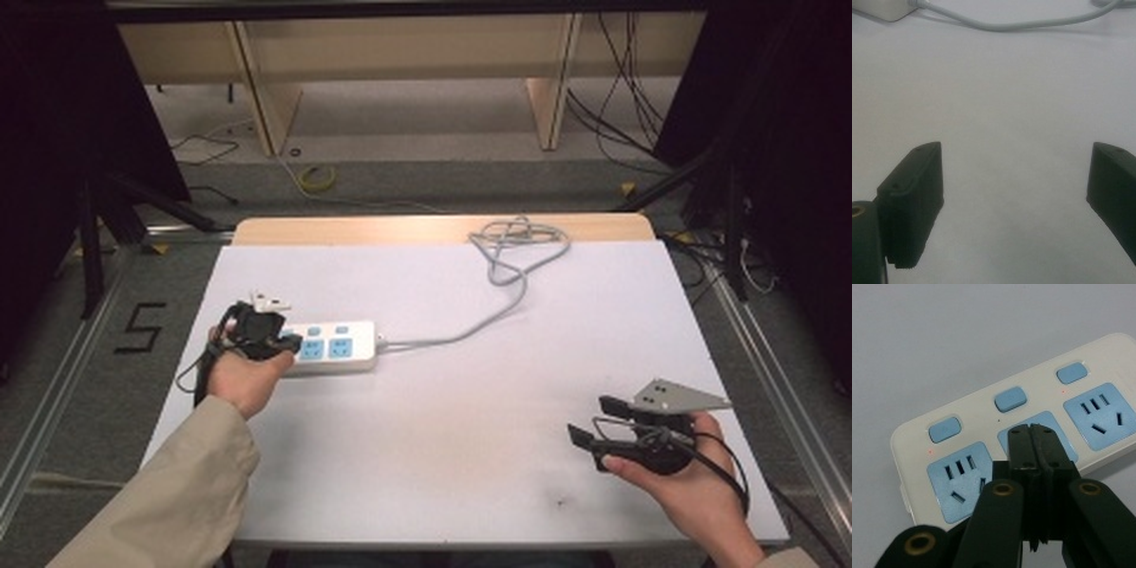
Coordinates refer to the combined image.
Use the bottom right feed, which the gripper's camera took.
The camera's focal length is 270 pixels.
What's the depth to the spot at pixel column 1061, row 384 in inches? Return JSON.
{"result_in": 6.2}
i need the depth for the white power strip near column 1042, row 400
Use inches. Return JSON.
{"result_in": 6.1}
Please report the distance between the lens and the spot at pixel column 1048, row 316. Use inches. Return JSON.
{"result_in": 8.8}
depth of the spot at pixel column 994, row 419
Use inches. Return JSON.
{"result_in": 6.0}
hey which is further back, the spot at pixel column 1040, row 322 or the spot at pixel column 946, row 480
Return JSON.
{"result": "spot at pixel column 1040, row 322"}
